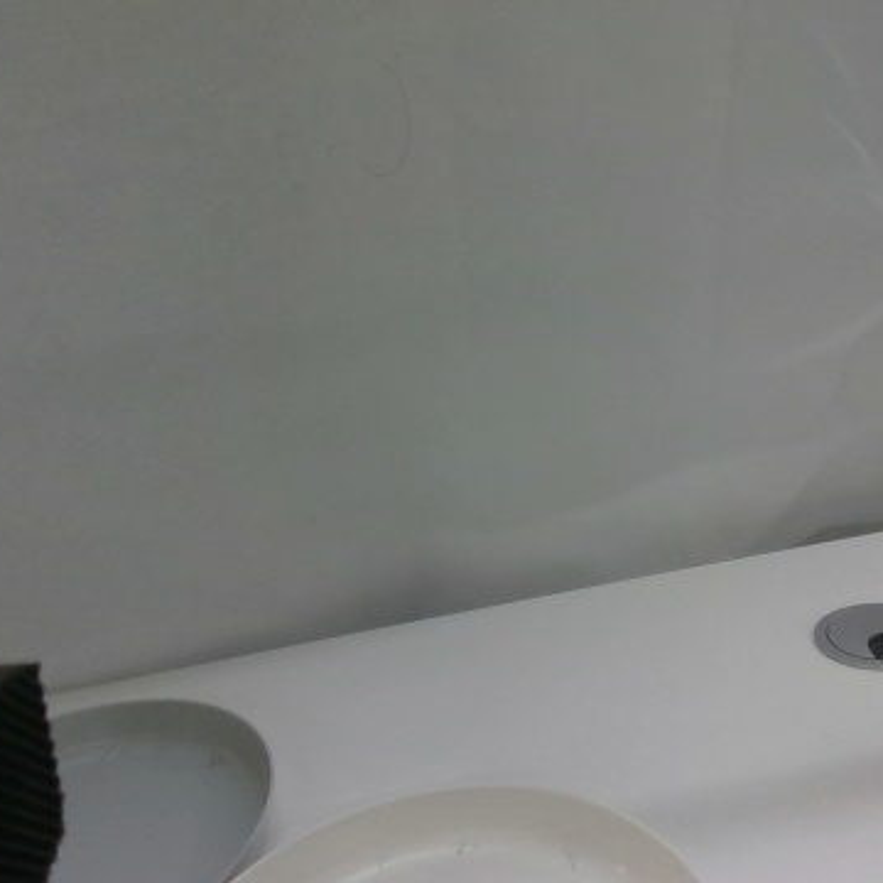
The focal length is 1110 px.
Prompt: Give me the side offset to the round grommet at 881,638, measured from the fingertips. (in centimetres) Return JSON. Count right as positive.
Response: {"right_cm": 18.4}

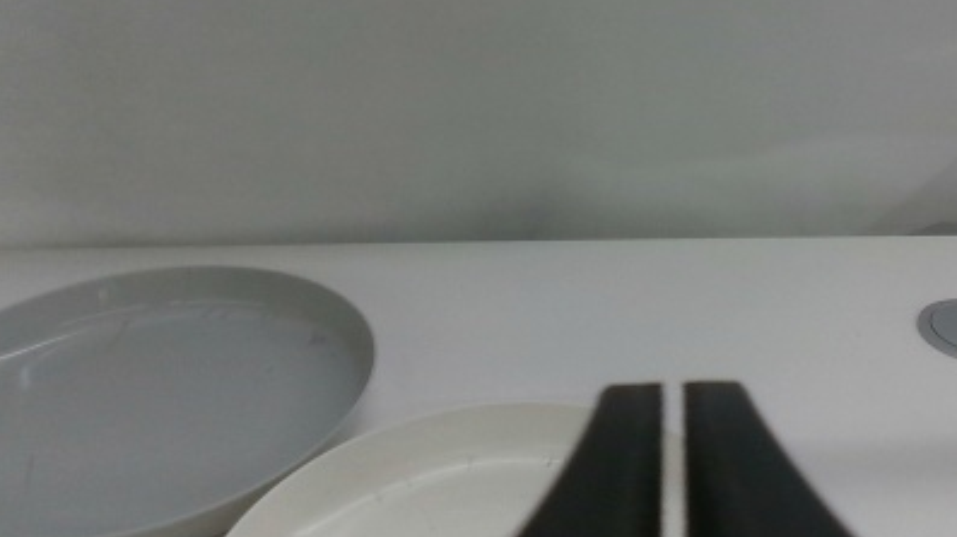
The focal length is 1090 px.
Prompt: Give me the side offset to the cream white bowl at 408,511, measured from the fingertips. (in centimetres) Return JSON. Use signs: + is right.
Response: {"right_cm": -8.6}

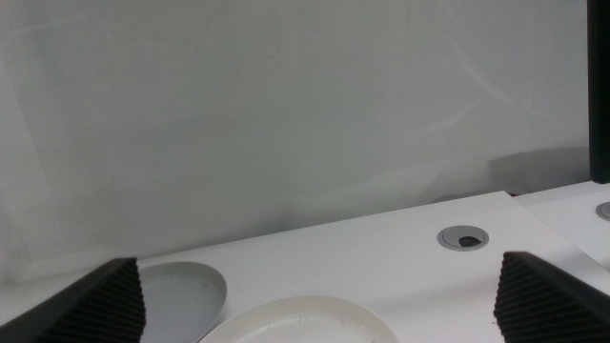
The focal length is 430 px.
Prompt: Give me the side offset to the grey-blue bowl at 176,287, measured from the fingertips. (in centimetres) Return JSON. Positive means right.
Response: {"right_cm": -15.8}

